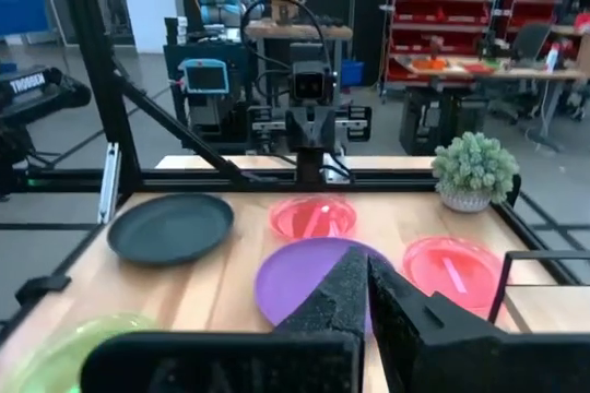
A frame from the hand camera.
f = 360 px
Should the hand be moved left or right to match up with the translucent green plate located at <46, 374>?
Left, that's it.

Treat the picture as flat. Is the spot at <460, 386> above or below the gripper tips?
In the picture, the spot at <460, 386> is below the gripper tips.

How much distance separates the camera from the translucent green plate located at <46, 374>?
Roughly 37.5 cm from the viewpoint.

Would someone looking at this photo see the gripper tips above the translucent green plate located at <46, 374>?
Yes.

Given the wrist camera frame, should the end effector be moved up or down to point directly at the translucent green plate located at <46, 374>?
It's down.

